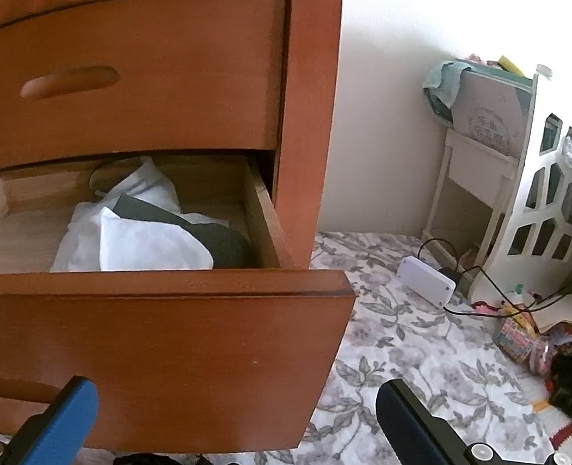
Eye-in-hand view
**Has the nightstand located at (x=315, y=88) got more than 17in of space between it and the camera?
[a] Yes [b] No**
[b]

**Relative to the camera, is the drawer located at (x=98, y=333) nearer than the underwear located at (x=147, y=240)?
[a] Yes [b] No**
[a]

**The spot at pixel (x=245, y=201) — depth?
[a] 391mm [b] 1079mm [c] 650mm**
[a]

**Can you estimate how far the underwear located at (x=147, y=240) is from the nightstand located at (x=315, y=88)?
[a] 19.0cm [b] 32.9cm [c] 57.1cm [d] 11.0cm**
[a]

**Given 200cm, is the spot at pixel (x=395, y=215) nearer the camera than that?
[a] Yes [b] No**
[a]

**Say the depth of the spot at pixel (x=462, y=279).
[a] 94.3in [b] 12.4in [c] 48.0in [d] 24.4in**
[d]

